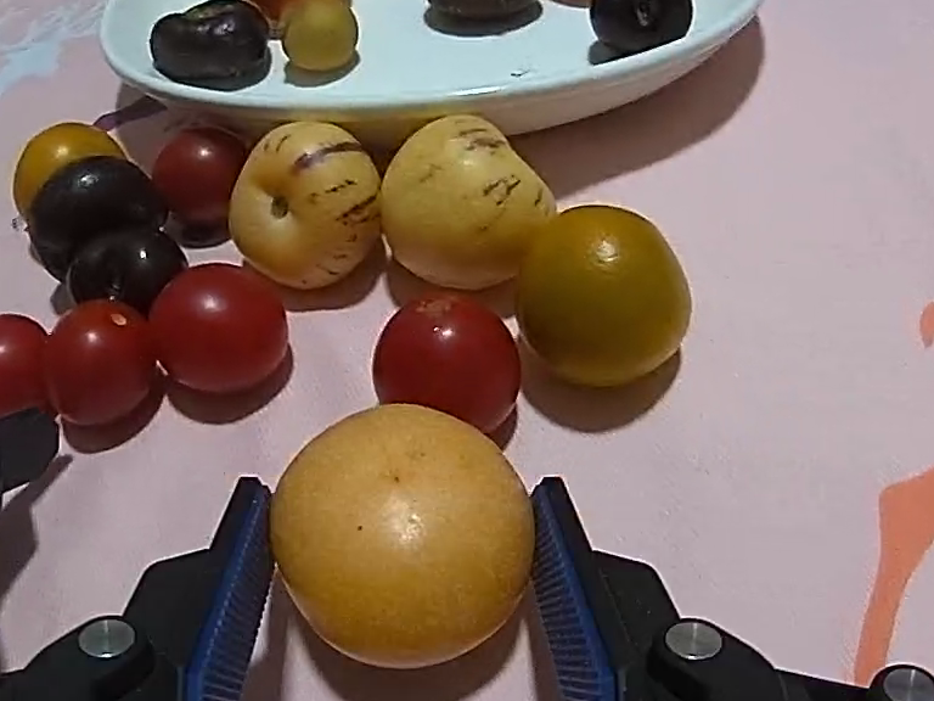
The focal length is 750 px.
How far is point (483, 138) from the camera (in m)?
0.164
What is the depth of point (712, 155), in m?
0.201
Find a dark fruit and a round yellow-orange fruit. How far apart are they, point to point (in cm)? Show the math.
Dark fruit: at (645, 9), depth ≈ 20.7 cm
Round yellow-orange fruit: at (401, 520), depth ≈ 10.3 cm
Gap across the image ≈ 14.2 cm
Depth gap = 20.7 − 10.3 = 10.4 cm
Total distance = √(gap across the image² + depth gap²) = √(14.2² + 10.4²) = 17.6 cm
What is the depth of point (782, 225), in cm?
17.9
